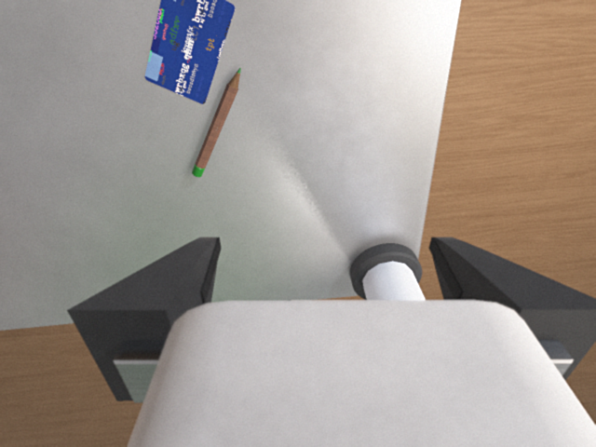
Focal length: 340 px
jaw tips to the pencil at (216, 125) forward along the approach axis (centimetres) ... 21.8
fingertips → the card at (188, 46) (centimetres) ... 24.9
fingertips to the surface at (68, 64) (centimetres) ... 30.1
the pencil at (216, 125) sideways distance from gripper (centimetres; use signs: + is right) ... -8.5
